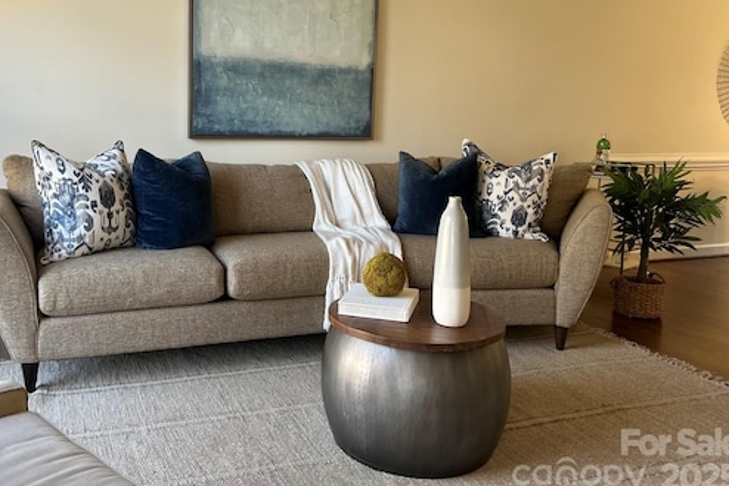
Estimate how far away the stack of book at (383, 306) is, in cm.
224.8
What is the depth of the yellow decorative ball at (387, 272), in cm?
229.1
